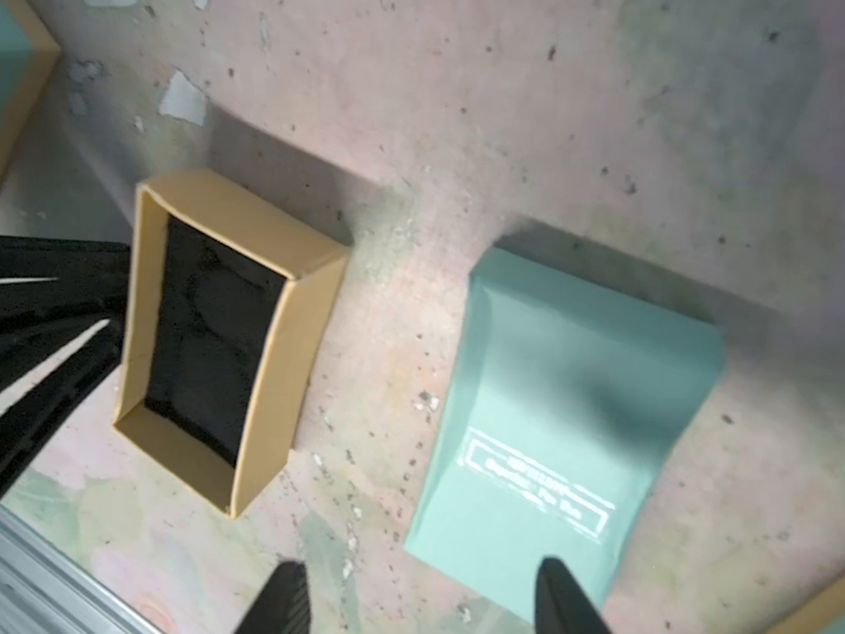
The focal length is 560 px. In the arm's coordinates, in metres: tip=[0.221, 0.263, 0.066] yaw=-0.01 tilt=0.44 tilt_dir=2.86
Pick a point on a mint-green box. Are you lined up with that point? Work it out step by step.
Mint-green box: at (566, 420)
Where the gripper would land: (477, 444)
Offset right in the image ≈ 0.018 m
Offset up in the image ≈ 0.011 m
Image right, in the arm's axes = (cos(yaw), sin(yaw)) = (cos(-0.01), sin(-0.01)) = (1.000, -0.010)
Image up, in the arm's axes = (-sin(yaw), cos(yaw)) = (0.010, 1.000)
Move = offset right × image right + offset up × image up = 0.018 × (1.000, -0.010) + 0.011 × (0.010, 1.000) = (0.018, 0.011) m
Target = tip + move = (0.221, 0.263) + (0.018, 0.011) = (0.239, 0.274) m
Length of the move = √(0.018² + 0.011²) = 0.021 m
Lined up (within 0.02 m)? 0.021 ≥ 0.02, so no
